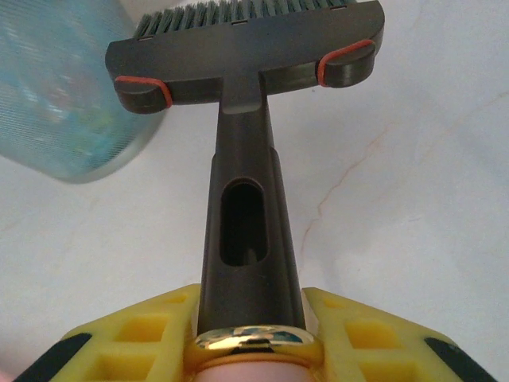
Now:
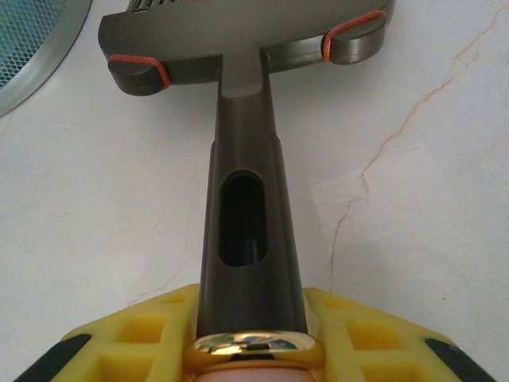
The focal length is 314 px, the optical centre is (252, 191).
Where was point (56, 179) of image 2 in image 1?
[140, 212]
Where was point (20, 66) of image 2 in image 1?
[124, 146]
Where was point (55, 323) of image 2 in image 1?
[137, 297]
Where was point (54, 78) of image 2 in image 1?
[141, 153]
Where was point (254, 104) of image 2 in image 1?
moved
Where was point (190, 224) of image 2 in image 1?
hidden
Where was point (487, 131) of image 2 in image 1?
[382, 185]
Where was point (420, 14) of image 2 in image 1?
[350, 125]
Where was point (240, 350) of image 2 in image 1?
moved
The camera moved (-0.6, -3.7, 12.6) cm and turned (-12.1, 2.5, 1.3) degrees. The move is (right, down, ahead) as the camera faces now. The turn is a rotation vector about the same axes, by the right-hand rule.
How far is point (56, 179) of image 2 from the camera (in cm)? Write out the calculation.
Match in image 1: (140, 212)
Lens distortion: small
With the camera's turn undone = (140, 212) rotated by (12.1, -2.5, -1.3) degrees = (123, 148)
Parallax in x = 123 − 56 = 67 px
Pixels from centre = 123 − 252 = -129 px
Depth = (focal length × move right − pixels from centre × move ahead) / parallax = (314 × (-0.6) − (-129) × 12.6) / 67 = (-188.4 − (-1625.4)) / 67 = 1437 / 67 = 21.4 cm
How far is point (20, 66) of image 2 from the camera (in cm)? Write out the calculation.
Match in image 1: (124, 146)
Lens distortion: small
With the camera's turn undone = (124, 146) rotated by (12.1, -2.5, -1.3) degrees = (98, 77)
Parallax in x = 98 − 20 = 78 px
Pixels from centre = 98 − 252 = -154 px
Depth = (focal length × move right − pixels from centre × move ahead) / parallax = (314 × (-0.6) − (-154) × 12.6) / 78 = (-188.4 − (-1940.4)) / 78 = 1752 / 78 = 22.5 cm
